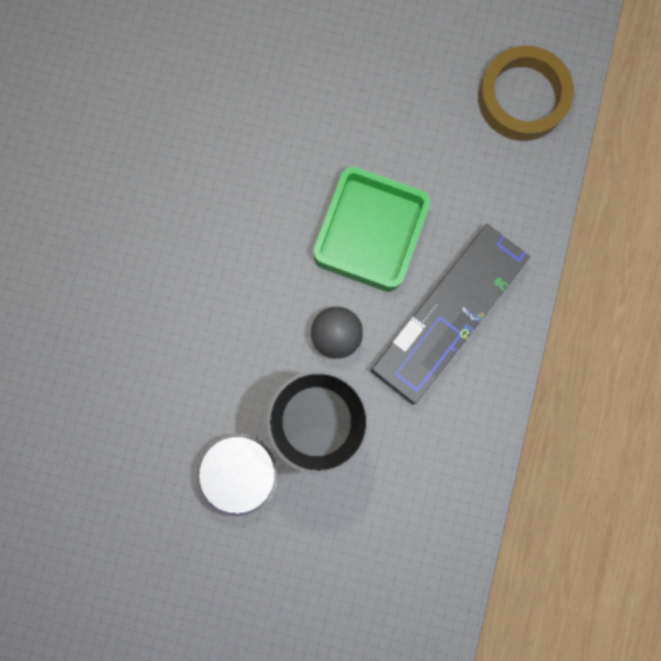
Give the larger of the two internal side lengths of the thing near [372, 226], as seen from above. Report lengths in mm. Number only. 100
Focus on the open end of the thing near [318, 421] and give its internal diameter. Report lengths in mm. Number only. 89
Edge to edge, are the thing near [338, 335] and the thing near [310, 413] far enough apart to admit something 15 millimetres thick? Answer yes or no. yes
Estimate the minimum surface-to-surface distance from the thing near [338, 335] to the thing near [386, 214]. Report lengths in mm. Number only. 38
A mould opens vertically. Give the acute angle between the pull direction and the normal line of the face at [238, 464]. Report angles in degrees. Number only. 0
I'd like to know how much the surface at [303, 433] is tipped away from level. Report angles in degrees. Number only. 0
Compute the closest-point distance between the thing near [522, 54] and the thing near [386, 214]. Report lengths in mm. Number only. 121
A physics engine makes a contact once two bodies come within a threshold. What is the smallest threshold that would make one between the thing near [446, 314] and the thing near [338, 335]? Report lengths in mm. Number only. 25
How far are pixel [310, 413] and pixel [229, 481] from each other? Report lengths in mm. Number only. 113
